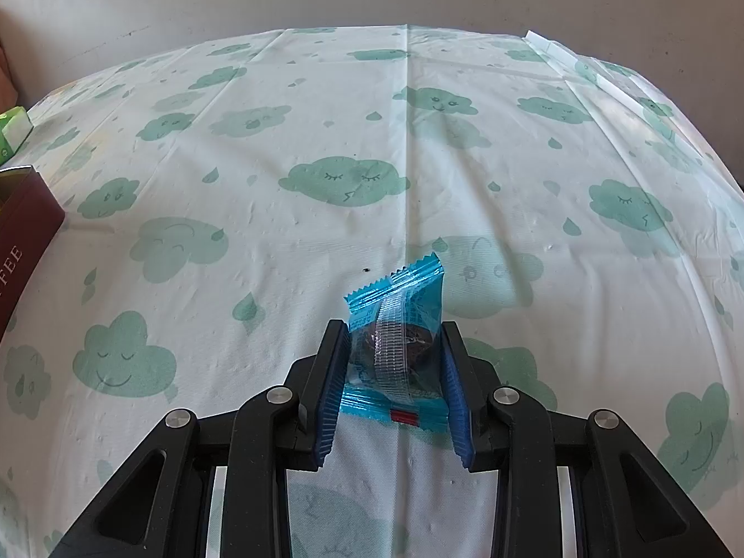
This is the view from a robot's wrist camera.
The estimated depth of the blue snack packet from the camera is 10 centimeters.
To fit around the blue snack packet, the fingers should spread 3 centimeters.
